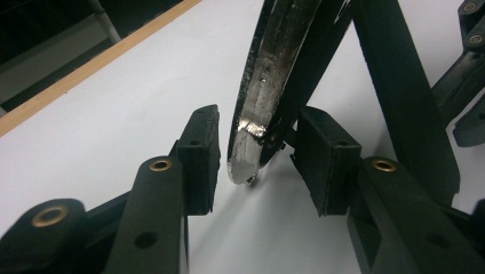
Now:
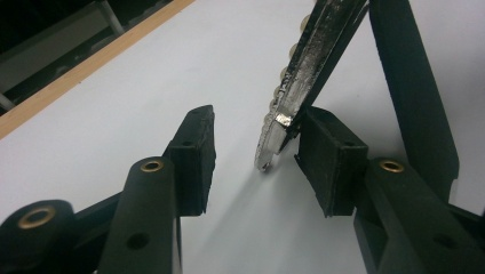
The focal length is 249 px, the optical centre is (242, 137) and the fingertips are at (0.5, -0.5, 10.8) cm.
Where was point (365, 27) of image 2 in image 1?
[351, 33]
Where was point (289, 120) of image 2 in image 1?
[262, 130]
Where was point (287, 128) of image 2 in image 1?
[259, 139]
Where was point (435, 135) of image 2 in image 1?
[431, 144]
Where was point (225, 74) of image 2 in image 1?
[214, 83]
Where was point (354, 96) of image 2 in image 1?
[346, 104]
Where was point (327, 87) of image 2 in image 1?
[318, 94]
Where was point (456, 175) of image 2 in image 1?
[458, 189]
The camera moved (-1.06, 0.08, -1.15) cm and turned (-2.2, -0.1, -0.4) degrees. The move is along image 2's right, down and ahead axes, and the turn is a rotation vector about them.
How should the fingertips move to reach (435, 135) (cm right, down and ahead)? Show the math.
Match in image 1: (431, 144)
Lens distortion: small
Without the rotation = (431, 144) rotated by (2.2, 0.1, 0.4) degrees = (432, 136)
Disparity in x = 432 − 435 = -3 px, too small to triangulate
Estimated depth ≈ 12.1 cm
Right of the camera = (x − centre x) × depth ÷ focal length = (435 − 242) × 12.1 ÷ 249 = 9.4 cm
Down from the camera = (y − centre y) × depth ÷ focal length = (135 − 137) × 12.1 ÷ 249 = -0.1 cm
From the fingertips = (right, down, depth) − fingertips = (9.4, -0.1, 12.1) − (0.5, -0.5, 10.8) = (8.9, 0.4, 1.3) cm
Between the fingers? no
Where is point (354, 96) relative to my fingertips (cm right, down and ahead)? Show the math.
Match in image 1: (346, 104)
Lens distortion: small
Without the rotation = (346, 104) rotated by (2.2, 0.1, 0.4) degrees = (347, 95)
Disparity in x = 347 − 354 = -7 px, too small to triangulate
Estimated depth ≈ 22.0 cm
Right of the camera = (x − centre x) × depth ÷ focal length = (354 − 242) × 22.0 ÷ 249 = 9.9 cm
Down from the camera = (y − centre y) × depth ÷ focal length = (96 − 137) × 22.0 ÷ 249 = -3.6 cm
From the fingertips = (right, down, depth) − fingertips = (9.9, -3.6, 22.0) − (0.5, -0.5, 10.8) = (9.4, -3.1, 11.2) cm
Between the fingers? no
